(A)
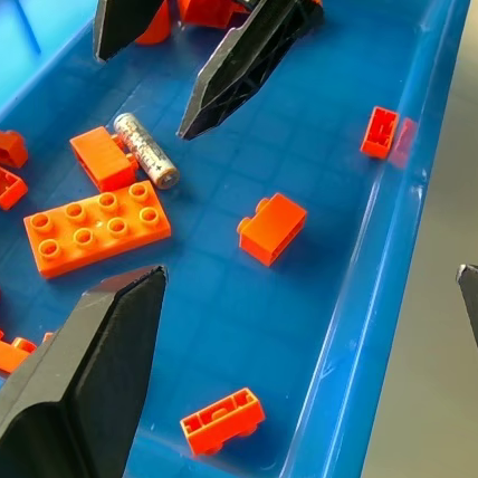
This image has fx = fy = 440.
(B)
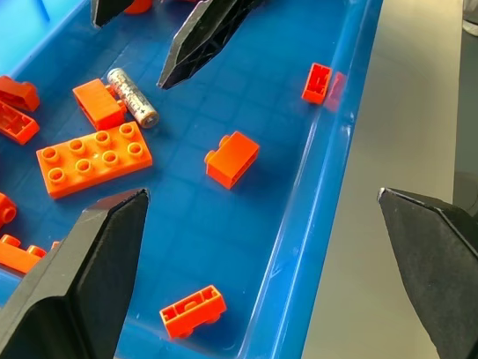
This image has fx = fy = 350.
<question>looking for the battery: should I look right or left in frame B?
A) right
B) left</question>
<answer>B)</answer>
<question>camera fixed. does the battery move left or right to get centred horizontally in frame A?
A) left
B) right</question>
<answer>B)</answer>
